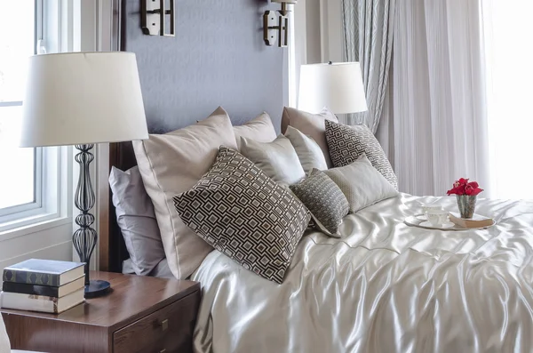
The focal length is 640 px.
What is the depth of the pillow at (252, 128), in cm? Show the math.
Endpoints: (235, 136), (273, 126)
Actual span ≈ 20.6 cm
Apparent span = sqrt((273 - 235)^2 + (136 - 126)^2) = 39 px
Distance from the camera = focal length * actual span / apparent span = 640 * 20.6 / 39 = 338.1 cm
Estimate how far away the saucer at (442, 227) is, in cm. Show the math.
Endpoints: (418, 224), (454, 226)
Actual span ≈ 15.7 cm
Apparent span = sqrt((454 - 418)^2 + (226 - 224)^2) = 36 px
Distance from the camera = focal length * actual span / apparent span = 640 * 15.7 / 36 = 279.1 cm
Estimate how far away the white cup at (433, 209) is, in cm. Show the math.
Endpoints: (422, 210), (441, 206)
Actual span ≈ 9.2 cm
Apparent span = sqrt((441 - 422)^2 + (210 - 206)^2) = 19 px
Distance from the camera = focal length * actual span / apparent span = 640 * 9.2 / 19 = 309.9 cm
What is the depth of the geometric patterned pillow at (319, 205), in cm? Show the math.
Endpoints: (300, 180), (340, 236)
Actual span ≈ 29.2 cm
Apparent span = sqrt((340 - 300)^2 + (236 - 180)^2) = 69 px
Distance from the camera = focal length * actual span / apparent span = 640 * 29.2 / 69 = 270.8 cm
